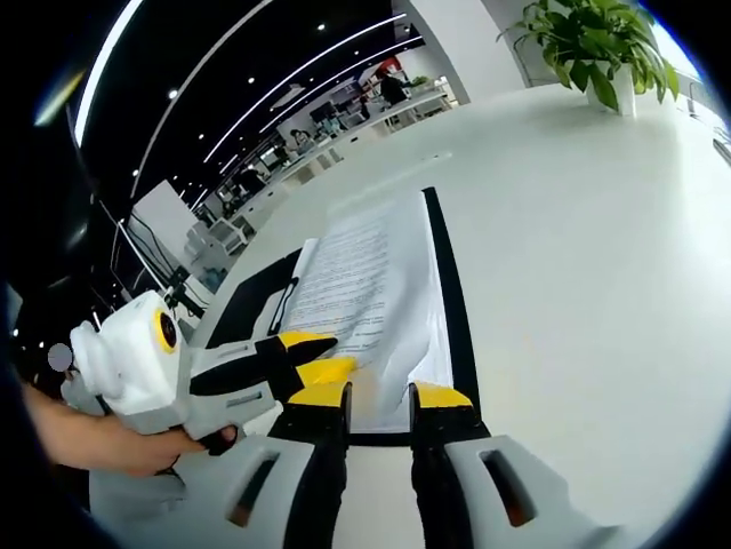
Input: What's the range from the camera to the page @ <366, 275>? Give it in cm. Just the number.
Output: 24.9
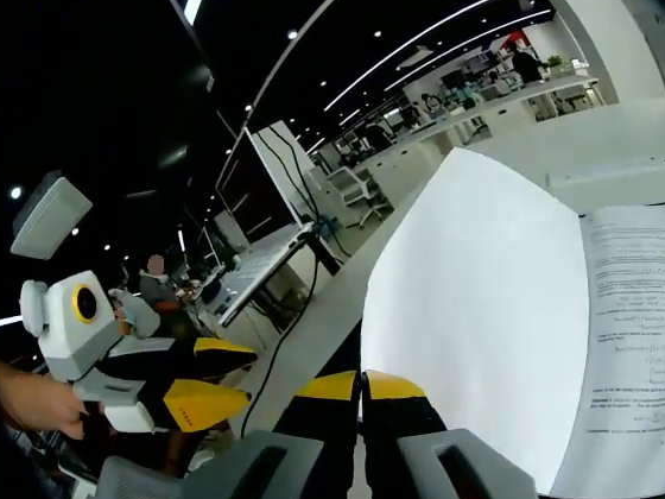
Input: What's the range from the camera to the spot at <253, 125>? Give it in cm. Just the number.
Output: 412.1
